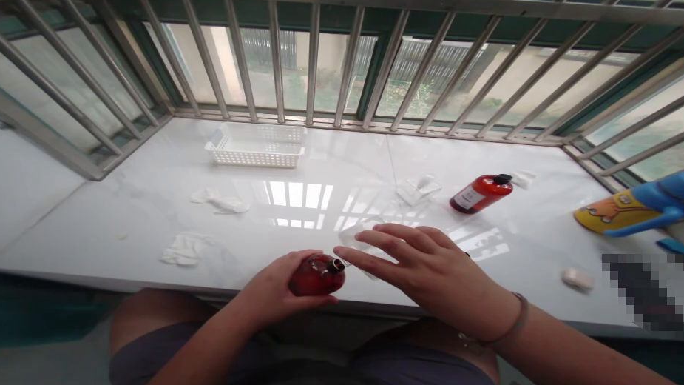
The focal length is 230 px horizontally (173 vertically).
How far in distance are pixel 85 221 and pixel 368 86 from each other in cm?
90.7

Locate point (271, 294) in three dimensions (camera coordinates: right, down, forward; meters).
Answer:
(-0.099, 0.185, 0.312)

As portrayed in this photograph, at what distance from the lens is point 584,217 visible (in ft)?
2.118

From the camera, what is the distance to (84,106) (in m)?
1.104

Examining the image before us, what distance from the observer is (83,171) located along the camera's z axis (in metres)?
0.487

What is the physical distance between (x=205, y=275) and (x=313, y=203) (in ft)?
3.145

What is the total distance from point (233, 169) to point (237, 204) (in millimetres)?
192

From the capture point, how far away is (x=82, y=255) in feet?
1.424

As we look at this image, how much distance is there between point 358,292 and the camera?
0.479m

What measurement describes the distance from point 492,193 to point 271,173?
1.830 feet

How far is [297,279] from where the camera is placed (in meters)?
0.337

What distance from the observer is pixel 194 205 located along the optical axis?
50.9 cm

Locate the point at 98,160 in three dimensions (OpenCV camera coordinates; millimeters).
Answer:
(-669, -114, 543)

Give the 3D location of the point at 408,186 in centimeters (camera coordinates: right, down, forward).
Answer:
(17.8, -2.4, 65.7)

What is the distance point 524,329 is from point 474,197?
38.7 cm

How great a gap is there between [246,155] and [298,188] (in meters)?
0.635

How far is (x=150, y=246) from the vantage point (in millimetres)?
432

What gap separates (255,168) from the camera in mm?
632
